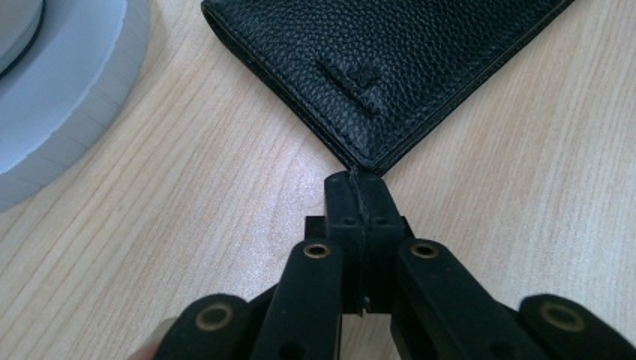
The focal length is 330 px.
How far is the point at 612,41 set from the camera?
0.131 metres

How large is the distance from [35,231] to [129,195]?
1.37 inches

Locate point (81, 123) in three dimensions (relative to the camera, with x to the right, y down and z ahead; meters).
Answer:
(-0.086, -0.020, 0.117)

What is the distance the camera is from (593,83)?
0.411ft

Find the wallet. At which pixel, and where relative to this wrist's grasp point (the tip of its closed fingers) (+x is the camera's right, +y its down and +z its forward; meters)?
(390, 62), offset (0.016, -0.049, 0.000)

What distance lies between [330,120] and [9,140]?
0.112 m

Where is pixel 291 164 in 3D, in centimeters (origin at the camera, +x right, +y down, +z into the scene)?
(-1.0, -0.6, 12.0)

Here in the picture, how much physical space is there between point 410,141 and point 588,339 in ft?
0.243

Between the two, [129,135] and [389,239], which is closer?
[389,239]

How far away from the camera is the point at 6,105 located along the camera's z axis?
11.6 cm

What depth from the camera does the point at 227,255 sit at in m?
0.111

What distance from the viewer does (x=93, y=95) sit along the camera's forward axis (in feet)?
0.384

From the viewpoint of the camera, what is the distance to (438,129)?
0.122 meters

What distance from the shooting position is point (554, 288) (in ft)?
0.341

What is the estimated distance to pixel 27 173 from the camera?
0.112 m

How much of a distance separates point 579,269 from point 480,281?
0.033 m

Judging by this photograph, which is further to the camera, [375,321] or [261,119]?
[261,119]
